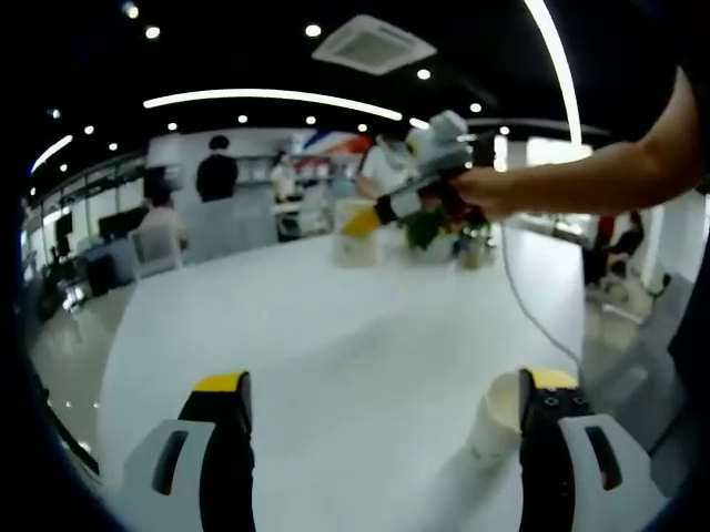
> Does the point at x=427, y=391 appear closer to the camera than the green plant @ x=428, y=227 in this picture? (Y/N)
Y
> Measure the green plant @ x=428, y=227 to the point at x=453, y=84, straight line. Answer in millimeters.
approx 3687 millimeters
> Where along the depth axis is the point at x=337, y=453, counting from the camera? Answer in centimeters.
The depth is 20.8 centimeters.
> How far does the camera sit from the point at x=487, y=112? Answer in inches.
The camera is 143.9 inches from the point at x=487, y=112.
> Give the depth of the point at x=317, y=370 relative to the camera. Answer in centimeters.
Its depth is about 34.2 centimeters.
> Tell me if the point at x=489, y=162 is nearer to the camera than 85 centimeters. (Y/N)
N
